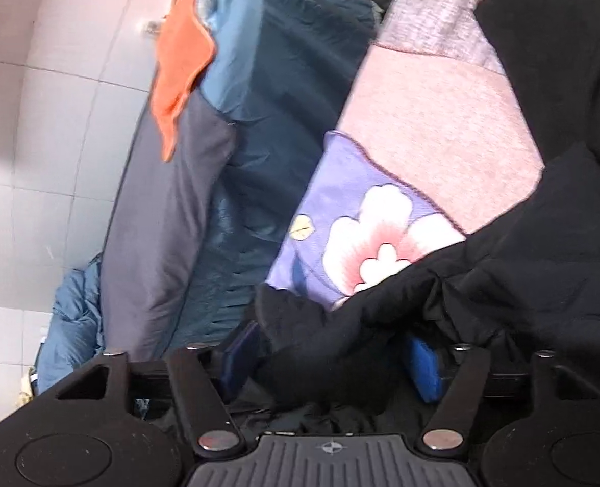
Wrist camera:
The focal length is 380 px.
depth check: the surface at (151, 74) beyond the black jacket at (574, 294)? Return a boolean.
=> true
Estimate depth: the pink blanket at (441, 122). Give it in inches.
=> about 9.7 in
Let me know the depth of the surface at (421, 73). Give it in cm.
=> about 26.0 cm
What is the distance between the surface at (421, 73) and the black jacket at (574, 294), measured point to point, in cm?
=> about 21.4 cm
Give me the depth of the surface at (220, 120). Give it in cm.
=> about 57.3 cm
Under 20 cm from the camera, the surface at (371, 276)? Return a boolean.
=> false
